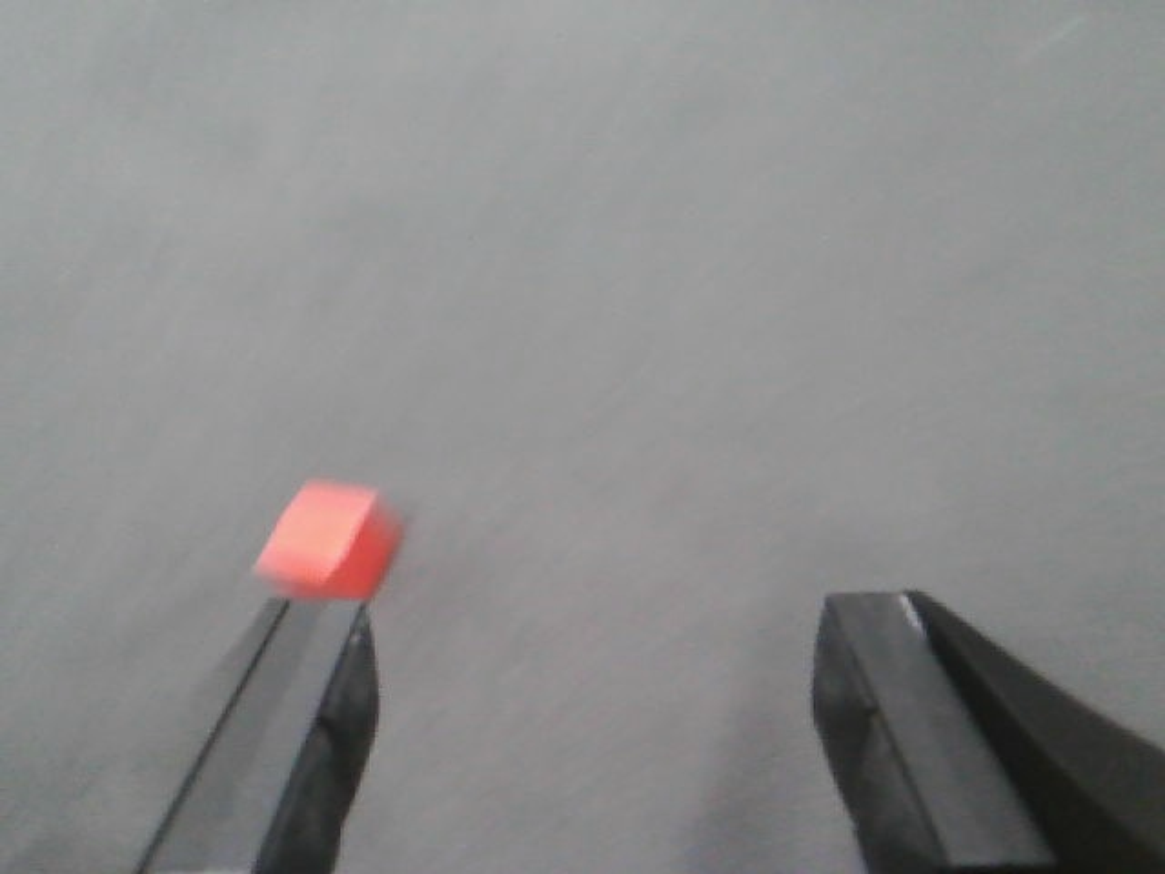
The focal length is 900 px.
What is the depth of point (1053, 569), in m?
0.362
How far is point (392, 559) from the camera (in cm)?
40.4
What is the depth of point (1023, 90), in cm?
55.4
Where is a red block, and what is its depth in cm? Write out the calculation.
Location: (334, 541)
Edge pixels: (281, 519), (384, 570)
Span in the image = √((384 - 281)² + (570 - 519)²) = 115 px
Physical span ≈ 4.9 cm
Distance from the camera = focal length · physical span / span in the image = 900 · 4.9 / 115 = 38.3 cm
